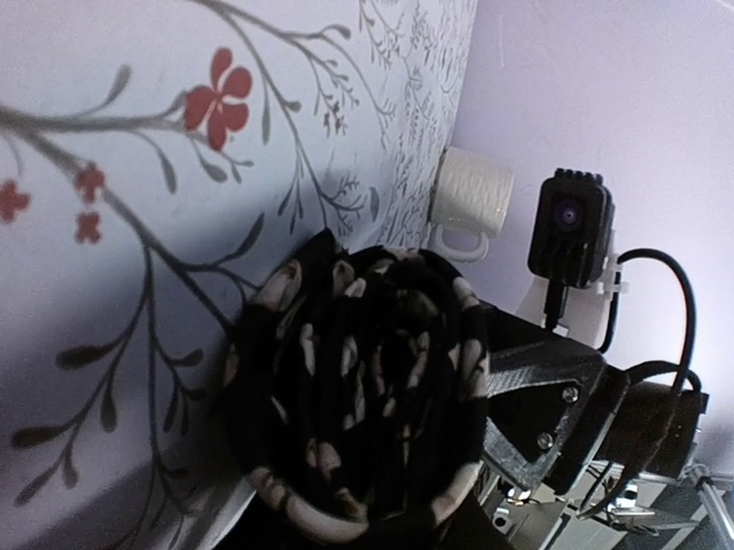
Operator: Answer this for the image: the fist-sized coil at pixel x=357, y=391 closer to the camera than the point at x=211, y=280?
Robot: nope
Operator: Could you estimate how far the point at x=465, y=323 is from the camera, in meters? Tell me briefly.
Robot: From the lens, the point at x=465, y=323 is about 0.086 m away.
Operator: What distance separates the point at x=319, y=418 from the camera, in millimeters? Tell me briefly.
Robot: The point at x=319, y=418 lies at roughly 73 mm from the camera.
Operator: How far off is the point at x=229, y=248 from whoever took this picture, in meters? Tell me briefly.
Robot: The camera sees the point at x=229, y=248 at a depth of 0.065 m.
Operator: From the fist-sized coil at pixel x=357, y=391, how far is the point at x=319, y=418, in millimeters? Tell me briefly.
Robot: From the fist-sized coil at pixel x=357, y=391 to the point at x=319, y=418 it is 12 mm.
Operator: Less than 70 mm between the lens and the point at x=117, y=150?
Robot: yep
